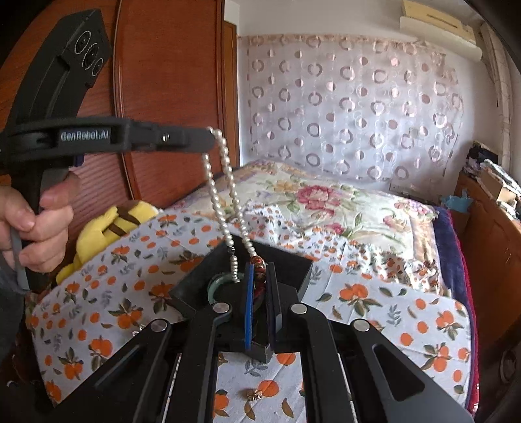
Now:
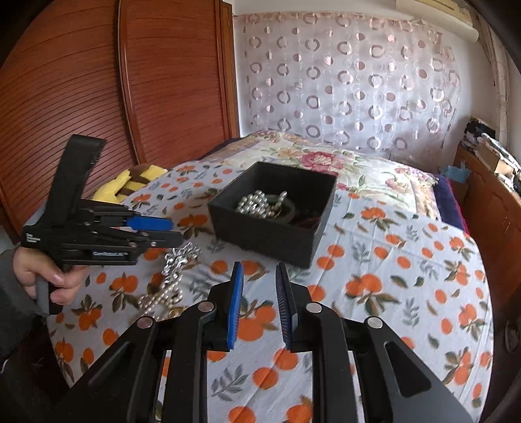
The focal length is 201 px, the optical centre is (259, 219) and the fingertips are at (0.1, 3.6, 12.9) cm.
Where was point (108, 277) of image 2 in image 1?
[88, 335]
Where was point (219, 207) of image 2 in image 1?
[180, 300]
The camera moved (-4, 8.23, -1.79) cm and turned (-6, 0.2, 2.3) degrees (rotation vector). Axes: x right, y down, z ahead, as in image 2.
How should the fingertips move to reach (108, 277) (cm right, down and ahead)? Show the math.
Same point in image 1: (88, 335)
Lens distortion: too large to triangulate
Estimated depth ≈ 20.7 cm
Right of the camera ≈ -20.5 cm
Down from the camera ≈ 7.8 cm
From the fingertips = (right, down, depth) − fingertips = (-20.5, 7.8, 20.7) − (0.1, 3.6, 12.9) = (-20.6, 4.2, 7.8) cm
Is that point where the fingertips would close? no
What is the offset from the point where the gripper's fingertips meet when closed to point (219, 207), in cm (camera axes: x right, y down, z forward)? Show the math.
Same point in image 1: (180, 300)
Lens distortion: too large to triangulate
Estimated depth ≈ 21.6 cm
Right of the camera = (x − centre x) × depth ÷ focal length = (219 − 259) × 21.6 ÷ 201 = -4.3 cm
Down from the camera = (y − centre y) × depth ÷ focal length = (207 − 219) × 21.6 ÷ 201 = -1.3 cm
From the fingertips = (right, down, depth) − fingertips = (-4.3, -1.3, 21.6) − (0.1, 3.6, 12.9) = (-4.4, -4.9, 8.7) cm
Is that point where the fingertips would close? no
